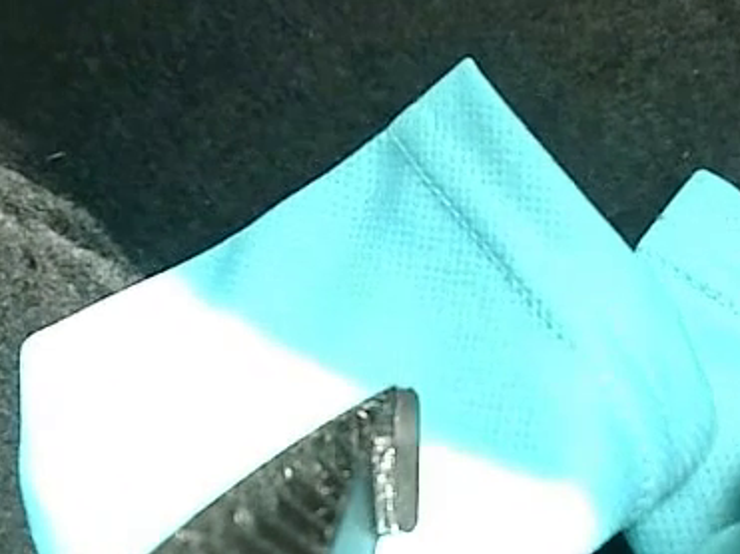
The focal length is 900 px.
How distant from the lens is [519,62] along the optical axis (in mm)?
161

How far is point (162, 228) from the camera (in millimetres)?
170

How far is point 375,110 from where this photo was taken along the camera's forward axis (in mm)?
164

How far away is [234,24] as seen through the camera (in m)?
0.167

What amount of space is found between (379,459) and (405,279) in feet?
0.106

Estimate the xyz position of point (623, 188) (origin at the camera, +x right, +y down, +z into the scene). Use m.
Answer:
(0.045, -0.016, 0.159)

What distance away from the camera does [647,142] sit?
15.8 centimetres

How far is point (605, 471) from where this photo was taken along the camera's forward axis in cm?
13.1

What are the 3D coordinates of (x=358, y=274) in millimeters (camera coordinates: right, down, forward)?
(-2, 0, 149)

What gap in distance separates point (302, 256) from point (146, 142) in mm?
40

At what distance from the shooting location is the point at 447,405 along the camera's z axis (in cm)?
13.8

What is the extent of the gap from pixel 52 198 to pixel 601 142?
3.96 inches

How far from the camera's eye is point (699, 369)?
13.8cm

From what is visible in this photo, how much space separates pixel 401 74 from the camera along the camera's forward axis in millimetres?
163

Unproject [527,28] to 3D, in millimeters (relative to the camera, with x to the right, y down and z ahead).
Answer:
(28, -44, 160)

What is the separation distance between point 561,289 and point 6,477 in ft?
0.358

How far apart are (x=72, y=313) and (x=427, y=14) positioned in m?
0.085

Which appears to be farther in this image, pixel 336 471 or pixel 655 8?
pixel 655 8

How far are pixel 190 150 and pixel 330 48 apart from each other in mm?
32

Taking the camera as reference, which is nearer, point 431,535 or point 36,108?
point 431,535
